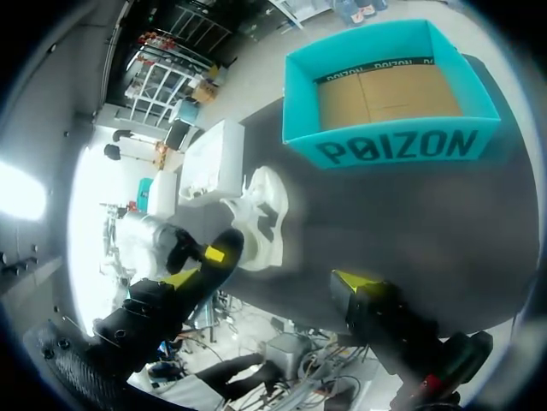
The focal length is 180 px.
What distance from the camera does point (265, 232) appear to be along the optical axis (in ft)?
1.470

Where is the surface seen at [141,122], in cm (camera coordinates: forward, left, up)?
(352.0, 334.6, 223.0)

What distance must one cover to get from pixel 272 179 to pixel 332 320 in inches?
15.63

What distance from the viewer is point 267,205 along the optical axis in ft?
1.528

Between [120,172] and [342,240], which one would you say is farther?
[120,172]

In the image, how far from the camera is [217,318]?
6.163ft

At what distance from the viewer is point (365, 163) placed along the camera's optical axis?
0.347m

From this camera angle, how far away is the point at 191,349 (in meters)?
2.488

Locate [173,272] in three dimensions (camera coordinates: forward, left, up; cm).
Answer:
(37.8, 23.3, -16.2)

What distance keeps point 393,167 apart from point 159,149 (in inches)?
199.14

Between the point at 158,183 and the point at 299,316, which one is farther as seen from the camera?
the point at 158,183

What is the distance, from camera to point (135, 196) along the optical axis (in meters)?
3.443

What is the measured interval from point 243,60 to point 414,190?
11.129ft

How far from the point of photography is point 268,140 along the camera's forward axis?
0.574 m

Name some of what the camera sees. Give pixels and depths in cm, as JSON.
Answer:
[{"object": "white box", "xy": [208, 163], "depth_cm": 70.4}, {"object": "shoebox", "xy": [393, 94], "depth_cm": 29.4}, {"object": "shoe", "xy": [261, 218], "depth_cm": 44.8}]

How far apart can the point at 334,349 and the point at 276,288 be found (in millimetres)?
888

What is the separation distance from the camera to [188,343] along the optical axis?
8.431ft

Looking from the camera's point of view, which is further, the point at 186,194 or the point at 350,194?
the point at 186,194
